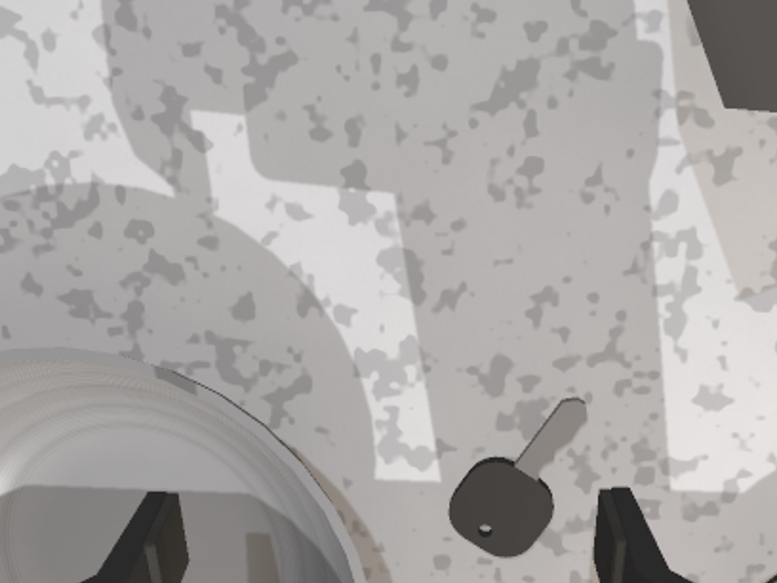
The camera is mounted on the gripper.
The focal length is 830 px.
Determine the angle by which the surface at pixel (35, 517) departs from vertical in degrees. Around 90 degrees
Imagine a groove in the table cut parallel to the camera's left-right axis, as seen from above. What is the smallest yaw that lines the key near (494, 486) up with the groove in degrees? Around 58 degrees
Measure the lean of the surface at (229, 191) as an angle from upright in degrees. Around 90 degrees
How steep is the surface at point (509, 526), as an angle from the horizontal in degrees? Around 0 degrees
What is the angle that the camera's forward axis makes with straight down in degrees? Around 16 degrees
